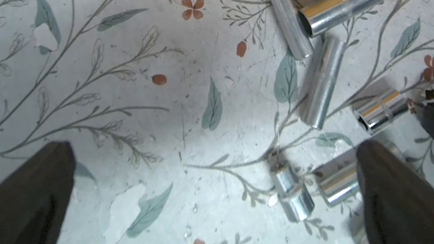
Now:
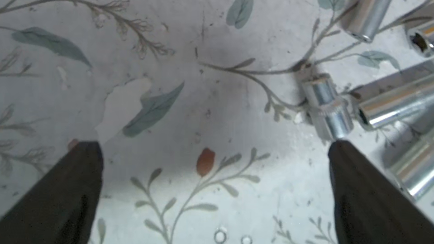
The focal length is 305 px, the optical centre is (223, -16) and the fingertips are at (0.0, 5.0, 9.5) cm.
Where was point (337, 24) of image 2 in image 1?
[294, 113]
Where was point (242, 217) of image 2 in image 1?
out of view
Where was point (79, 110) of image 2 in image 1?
[90, 220]
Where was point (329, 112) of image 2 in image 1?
[291, 198]
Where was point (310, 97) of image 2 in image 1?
[278, 183]
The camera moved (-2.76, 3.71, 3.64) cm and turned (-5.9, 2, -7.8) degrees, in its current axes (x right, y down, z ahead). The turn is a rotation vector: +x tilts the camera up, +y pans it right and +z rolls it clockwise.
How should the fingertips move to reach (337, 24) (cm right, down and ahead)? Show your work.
In image 1: (294, 113)
Lens distortion: small
With the camera's turn undone = (294, 113) rotated by (5.9, -2, 7.8) degrees = (265, 84)
Disparity in x = 265 - 337 = -72 px
Pixels from centre = 265 - 223 = 42 px
Depth = (focal length · move right - pixels from centre · move ahead) / disparity = (305 · (-2.76) - 42 · 3.64) / (-72) = (-841.8 - 152.88) / (-72) = -994.68 / (-72) = 13.8 cm
Right of the camera = (x - centre x) · depth / focal length = (337 - 223) · 13.8 / 305 = 5.2 cm
Down from the camera = (y - centre y) · depth / focal length = (24 - (-16)) · 13.8 / 305 = 1.8 cm
From the fingertips = (right, down, depth) - fingertips = (5.2, 1.8, 13.8) - (0.0, 5.0, 9.5) = (5.2, -3.2, 4.3) cm
Between the fingers? no
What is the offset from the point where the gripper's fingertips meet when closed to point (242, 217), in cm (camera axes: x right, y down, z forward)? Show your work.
In image 1: out of view, so can't triangulate
Estimated depth ≈ 13.2 cm
Right of the camera ≈ 0.8 cm
Down from the camera ≈ 9.4 cm
From the fingertips = (right, down, depth) - fingertips = (0.8, 9.4, 13.2) - (0.0, 5.0, 9.5) = (0.8, 4.4, 3.7) cm
Between the fingers? no
